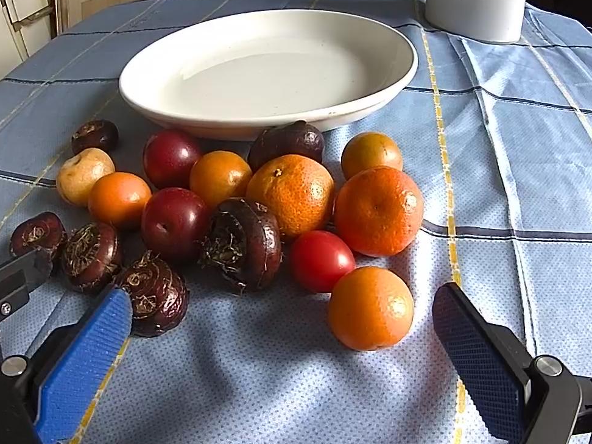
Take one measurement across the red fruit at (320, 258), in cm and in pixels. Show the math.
Real size ≈ 2.8 cm
Endpoints: (297, 281), (340, 239)
Size in the image = √((340 − 297)² + (281 − 239)²) = 60 px
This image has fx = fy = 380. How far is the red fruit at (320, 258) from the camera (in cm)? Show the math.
Distance from the camera = focal length × real size ÷ size in the image = 380 × 2.8 ÷ 60 = 17.7 cm
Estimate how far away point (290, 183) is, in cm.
18.5
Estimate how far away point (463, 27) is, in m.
0.40
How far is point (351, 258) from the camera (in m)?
0.17
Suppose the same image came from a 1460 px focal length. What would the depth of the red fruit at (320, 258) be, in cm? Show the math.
Distance from the camera = focal length × real size ÷ size in the image = 1460 × 2.8 ÷ 60 = 68.1 cm
